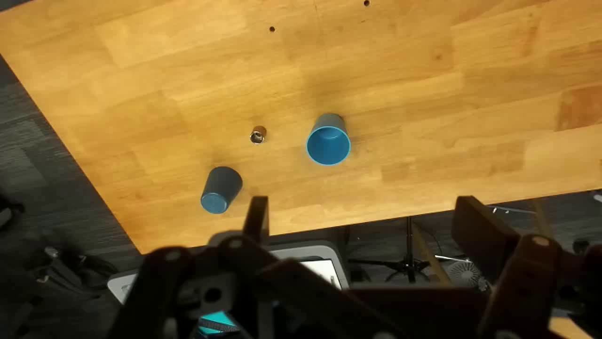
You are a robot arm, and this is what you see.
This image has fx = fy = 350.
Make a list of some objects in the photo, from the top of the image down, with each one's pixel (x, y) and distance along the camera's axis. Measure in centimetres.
- small metal socket: [257, 136], 63.4 cm
- blue cup: [328, 142], 65.1 cm
- blue cup: [223, 184], 70.5 cm
- black tripod: [408, 266], 170.2 cm

